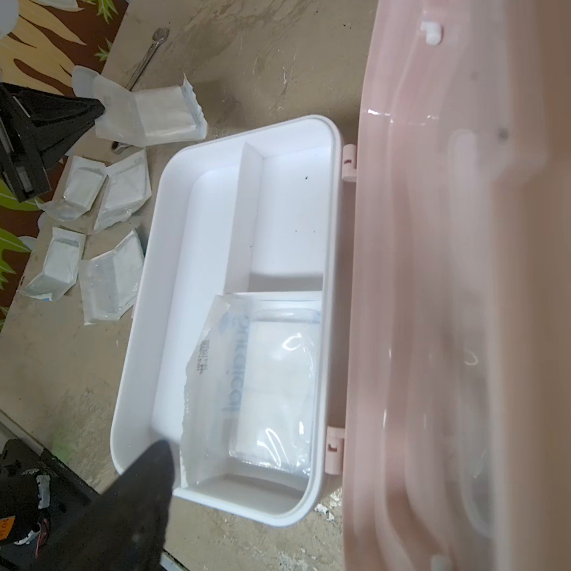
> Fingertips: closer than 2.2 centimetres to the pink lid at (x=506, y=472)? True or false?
false
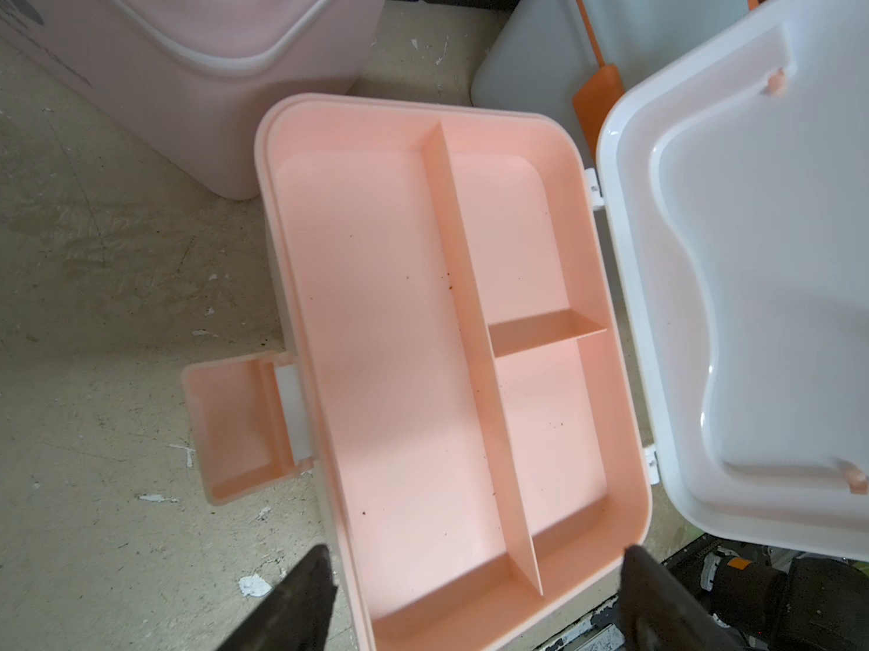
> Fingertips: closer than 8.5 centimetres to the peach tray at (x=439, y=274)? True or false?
false
